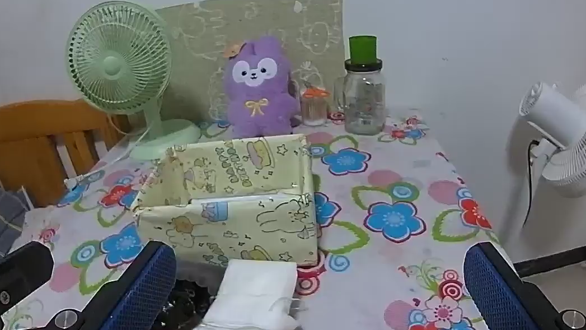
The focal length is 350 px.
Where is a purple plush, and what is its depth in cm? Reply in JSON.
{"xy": [262, 107], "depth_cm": 65.5}
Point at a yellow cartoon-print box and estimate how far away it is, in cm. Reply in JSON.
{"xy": [206, 215], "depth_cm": 32.5}
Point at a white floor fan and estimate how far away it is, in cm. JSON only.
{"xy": [585, 129], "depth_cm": 59.1}
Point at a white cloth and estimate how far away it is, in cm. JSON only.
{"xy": [249, 309], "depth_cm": 26.6}
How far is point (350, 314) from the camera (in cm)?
31.1
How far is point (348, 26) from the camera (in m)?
0.72
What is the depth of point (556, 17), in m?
0.69
